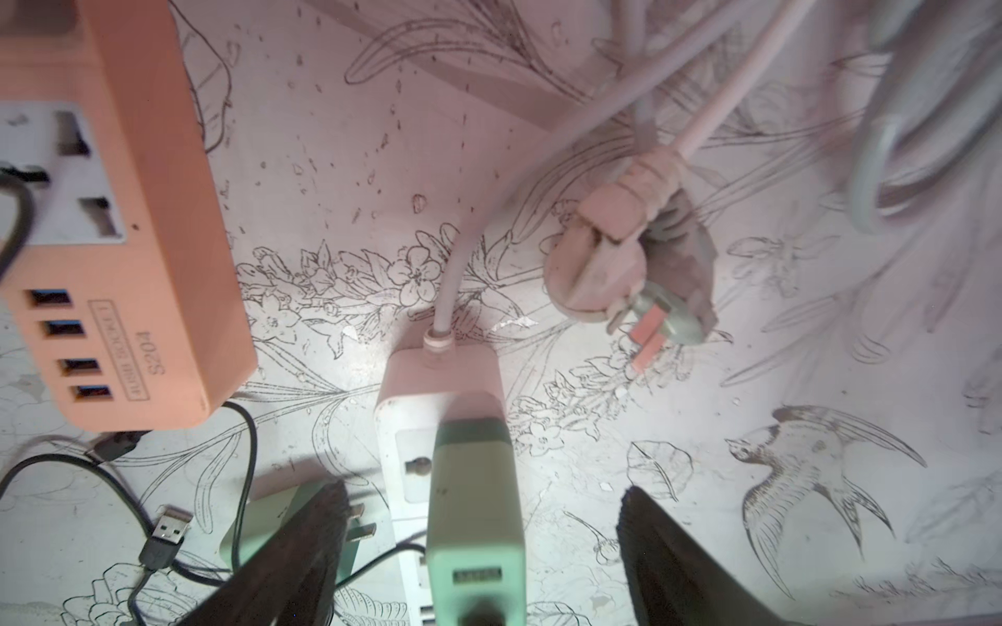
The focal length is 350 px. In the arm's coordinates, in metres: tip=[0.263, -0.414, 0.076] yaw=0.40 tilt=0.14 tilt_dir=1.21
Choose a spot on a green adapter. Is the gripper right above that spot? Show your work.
Green adapter: pixel (477, 521)
Going straight down, the gripper lands at: (485, 505)
Offset right in the image ≈ -0.002 m
Offset up in the image ≈ -0.002 m
Image right, in the arm's axes = (cos(yaw), sin(yaw)) = (cos(0.40), sin(0.40)) = (0.921, 0.389)
Image up, in the arm's axes = (-sin(yaw), cos(yaw)) = (-0.389, 0.921)
Move = offset right × image right + offset up × image up = -0.002 × (0.921, 0.389) + (-0.002) × (-0.389, 0.921) = (-0.001, -0.003) m
Goal = tip + move = (0.263, -0.414) + (-0.001, -0.003) = (0.262, -0.417) m
Length of the move = √((-0.001)² + (-0.003)²) = 0.003 m
Lined up (within 0.02 m)? 0.003 < 0.02, so yes
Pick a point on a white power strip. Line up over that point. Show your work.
White power strip: pixel (391, 415)
Going straight down, the gripper lands at: (485, 505)
Offset right in the image ≈ -0.030 m
Offset up in the image ≈ 0.003 m
Image right, in the arm's axes = (cos(yaw), sin(yaw)) = (cos(0.40), sin(0.40)) = (0.921, 0.389)
Image up, in the arm's axes = (-sin(yaw), cos(yaw)) = (-0.389, 0.921)
Move = offset right × image right + offset up × image up = -0.030 × (0.921, 0.389) + 0.003 × (-0.389, 0.921) = (-0.029, -0.009) m
Goal = tip + move = (0.263, -0.414) + (-0.029, -0.009) = (0.234, -0.423) m
Length of the move = √((-0.029)² + (-0.009)²) = 0.030 m
Lined up before the move (within 0.02 m)? 0.030 ≥ 0.02, so no
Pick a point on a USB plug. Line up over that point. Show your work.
USB plug: pixel (166, 534)
Going straight down, the gripper lands at: (485, 505)
Offset right in the image ≈ -0.152 m
Offset up in the image ≈ -0.079 m
Image right, in the arm's axes = (cos(yaw), sin(yaw)) = (cos(0.40), sin(0.40)) = (0.921, 0.389)
Image up, in the arm's axes = (-sin(yaw), cos(yaw)) = (-0.389, 0.921)
Move = offset right × image right + offset up × image up = -0.152 × (0.921, 0.389) + (-0.079) × (-0.389, 0.921) = (-0.109, -0.132) m
Goal = tip + move = (0.263, -0.414) + (-0.109, -0.132) = (0.154, -0.546) m
Length of the move = √((-0.109)² + (-0.132)²) = 0.171 m
Lined up before the move (within 0.02 m)? 0.171 ≥ 0.02, so no
